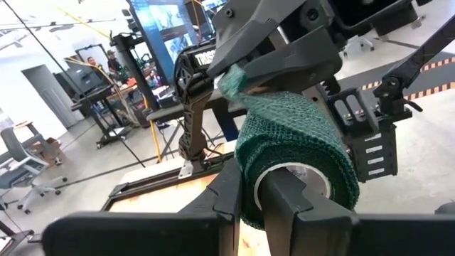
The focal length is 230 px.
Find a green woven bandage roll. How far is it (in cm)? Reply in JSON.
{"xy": [286, 135], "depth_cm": 8.7}
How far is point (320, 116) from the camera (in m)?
0.103
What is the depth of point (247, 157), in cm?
9.2
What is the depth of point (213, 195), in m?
0.068
